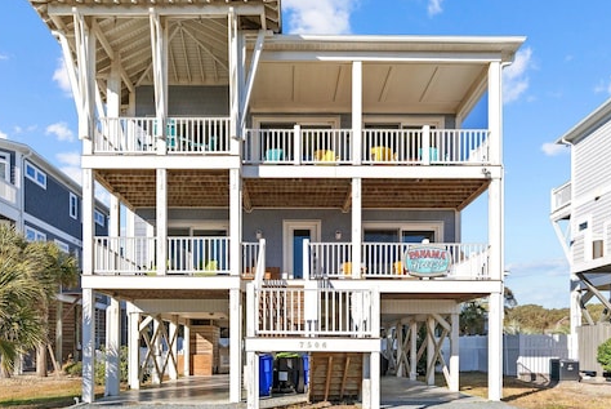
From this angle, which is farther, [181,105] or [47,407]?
[181,105]

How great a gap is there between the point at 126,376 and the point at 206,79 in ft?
33.0

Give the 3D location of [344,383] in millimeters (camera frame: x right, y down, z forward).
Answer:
(880, 4018, 14235)

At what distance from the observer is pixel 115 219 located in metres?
18.7

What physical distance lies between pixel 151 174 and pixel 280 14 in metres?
5.37

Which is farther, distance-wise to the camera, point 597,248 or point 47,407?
point 597,248

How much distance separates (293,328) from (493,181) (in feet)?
24.0

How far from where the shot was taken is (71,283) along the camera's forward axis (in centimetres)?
2310

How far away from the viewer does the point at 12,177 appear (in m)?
28.0

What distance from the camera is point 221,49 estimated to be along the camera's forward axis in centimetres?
1842

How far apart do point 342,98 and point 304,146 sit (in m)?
1.94

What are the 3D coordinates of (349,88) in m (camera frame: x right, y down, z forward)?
(1.36, -3.57, 19.30)

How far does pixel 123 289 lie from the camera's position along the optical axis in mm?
15638

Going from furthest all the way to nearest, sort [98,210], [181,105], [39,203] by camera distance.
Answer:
[98,210]
[39,203]
[181,105]

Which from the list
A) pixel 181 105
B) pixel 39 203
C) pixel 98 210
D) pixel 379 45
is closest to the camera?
pixel 379 45

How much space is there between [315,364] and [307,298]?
6.32 ft

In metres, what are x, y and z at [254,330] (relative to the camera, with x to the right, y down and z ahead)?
(-1.01, 2.49, 12.45)

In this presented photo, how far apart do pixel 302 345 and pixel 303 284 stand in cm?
359

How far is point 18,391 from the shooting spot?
703 inches

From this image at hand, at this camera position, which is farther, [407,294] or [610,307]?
[610,307]

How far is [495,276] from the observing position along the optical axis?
16.4 m

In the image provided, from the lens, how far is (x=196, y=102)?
65.6ft

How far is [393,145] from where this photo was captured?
66.7ft
